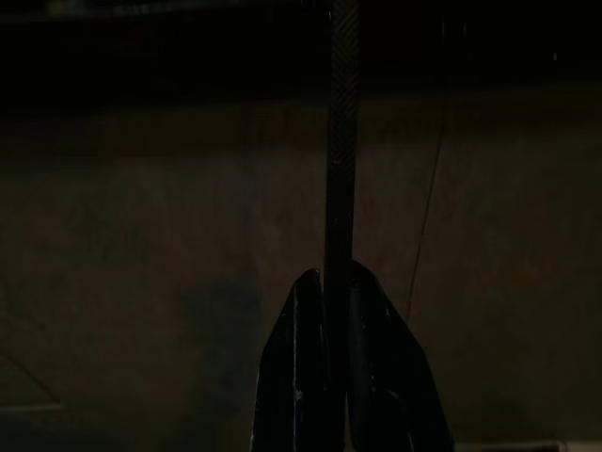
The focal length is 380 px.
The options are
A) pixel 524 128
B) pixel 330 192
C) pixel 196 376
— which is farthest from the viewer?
pixel 196 376

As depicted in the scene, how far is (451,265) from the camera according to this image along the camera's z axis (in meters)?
0.384

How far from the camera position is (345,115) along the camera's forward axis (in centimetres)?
7.4

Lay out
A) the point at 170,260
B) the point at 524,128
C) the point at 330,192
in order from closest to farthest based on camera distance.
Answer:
the point at 330,192
the point at 524,128
the point at 170,260

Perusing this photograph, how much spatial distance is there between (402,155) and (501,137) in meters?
0.077

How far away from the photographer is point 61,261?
36.8 cm

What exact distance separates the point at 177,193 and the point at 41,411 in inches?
18.24

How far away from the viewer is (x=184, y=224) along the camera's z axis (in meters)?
0.345

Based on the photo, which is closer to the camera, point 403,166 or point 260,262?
point 403,166

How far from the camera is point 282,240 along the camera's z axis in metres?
0.359

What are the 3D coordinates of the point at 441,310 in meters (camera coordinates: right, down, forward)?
(0.158, 0.105, 0.427)

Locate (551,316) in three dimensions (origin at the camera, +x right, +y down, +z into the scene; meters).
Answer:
(0.290, 0.116, 0.438)

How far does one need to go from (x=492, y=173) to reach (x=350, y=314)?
0.929 feet

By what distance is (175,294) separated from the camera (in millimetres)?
401

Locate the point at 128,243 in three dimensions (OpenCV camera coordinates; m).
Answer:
(-0.161, 0.025, 0.356)

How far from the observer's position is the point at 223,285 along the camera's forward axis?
39.5 cm

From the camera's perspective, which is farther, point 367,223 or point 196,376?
point 196,376

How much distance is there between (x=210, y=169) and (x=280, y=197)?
0.063 metres

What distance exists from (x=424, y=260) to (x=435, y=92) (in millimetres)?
172

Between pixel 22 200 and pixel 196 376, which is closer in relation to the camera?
pixel 22 200

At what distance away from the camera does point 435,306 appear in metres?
0.422

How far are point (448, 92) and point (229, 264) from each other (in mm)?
245

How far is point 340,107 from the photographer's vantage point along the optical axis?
0.074 meters
